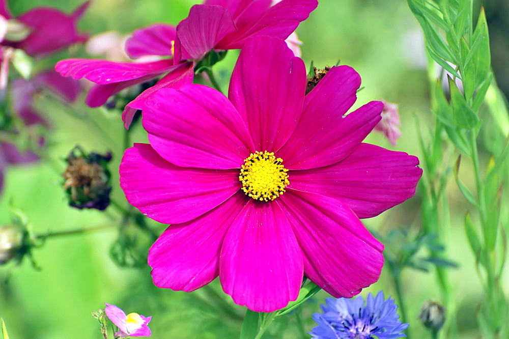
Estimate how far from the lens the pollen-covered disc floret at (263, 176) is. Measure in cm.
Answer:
17.6 cm
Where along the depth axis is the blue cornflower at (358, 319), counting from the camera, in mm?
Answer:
179 mm
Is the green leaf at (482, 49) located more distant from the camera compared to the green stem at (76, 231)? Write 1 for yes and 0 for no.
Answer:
0
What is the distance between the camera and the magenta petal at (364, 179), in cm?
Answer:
16.9 cm
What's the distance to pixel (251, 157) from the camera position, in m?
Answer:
0.178 m
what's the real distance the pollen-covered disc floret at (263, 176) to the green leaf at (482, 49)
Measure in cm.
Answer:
7.1 cm
